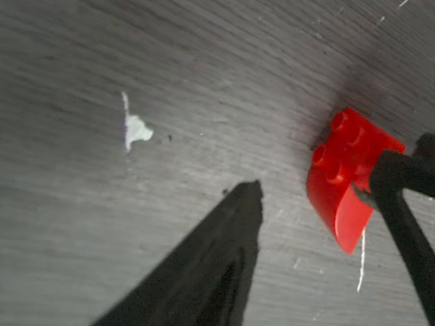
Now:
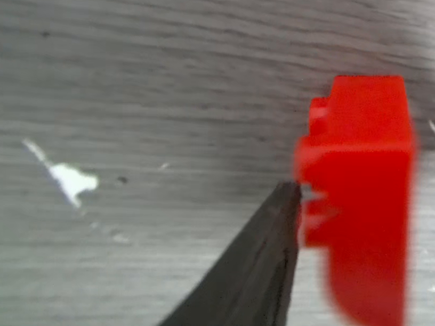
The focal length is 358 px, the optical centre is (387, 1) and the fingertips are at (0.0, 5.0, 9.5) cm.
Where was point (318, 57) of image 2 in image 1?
[315, 88]
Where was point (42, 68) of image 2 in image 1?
[164, 47]
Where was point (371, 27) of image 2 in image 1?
[346, 80]
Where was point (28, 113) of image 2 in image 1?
[137, 73]
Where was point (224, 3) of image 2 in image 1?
[282, 43]
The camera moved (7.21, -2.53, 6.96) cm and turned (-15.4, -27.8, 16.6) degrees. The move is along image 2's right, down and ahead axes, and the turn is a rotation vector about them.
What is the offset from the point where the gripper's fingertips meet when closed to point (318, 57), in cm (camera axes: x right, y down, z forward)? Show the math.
Match in image 1: (315, 88)
Lens distortion: small
Corrected for the turn = (315, 88) rotated by (15.4, 27.8, -16.6) degrees = (505, -18)
Parallax in x = 505 − 318 = 187 px
Pixels from centre = 505 − 387 = 118 px
Depth = (focal length × move right − pixels from centre × move ahead) ÷ parallax = (358 × 7.21 − 118 × 6.96) ÷ 187 = (2581.18 − 821.28) ÷ 187 = 1759.9 ÷ 187 = 9.4 cm
Right of the camera = (x − centre x) × depth ÷ focal length = (318 − 387) × 9.4 ÷ 358 = -1.8 cm
Down from the camera = (y − centre y) × depth ÷ focal length = (57 − 1) × 9.4 ÷ 358 = 1.5 cm
From the fingertips = (right, down, depth) − fingertips = (-1.8, 1.5, 9.4) − (0.0, 5.0, 9.5) = (-1.8, -3.5, -0.1) cm
Between the fingers? no
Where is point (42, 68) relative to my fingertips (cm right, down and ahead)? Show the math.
Match in image 1: (164, 47)
Lens distortion: small
Corrected for the turn = (164, 47) rotated by (15.4, 27.8, -16.6) degrees = (367, -21)
Parallax in x = 367 − 42 = 325 px
Pixels from centre = 367 − 387 = -20 px
Depth = (focal length × move right − pixels from centre × move ahead) ÷ parallax = (358 × 7.21 − (-20) × 6.96) ÷ 325 = (2581.18 − (-139.2)) ÷ 325 = 2720.38 ÷ 325 = 8.4 cm
Right of the camera = (x − centre x) × depth ÷ focal length = (42 − 387) × 8.4 ÷ 358 = -8.1 cm
Down from the camera = (y − centre y) × depth ÷ focal length = (68 − 1) × 8.4 ÷ 358 = 1.6 cm
From the fingertips = (right, down, depth) − fingertips = (-8.1, 1.6, 8.4) − (0.0, 5.0, 9.5) = (-8.1, -3.4, -1.1) cm
Between the fingers? no
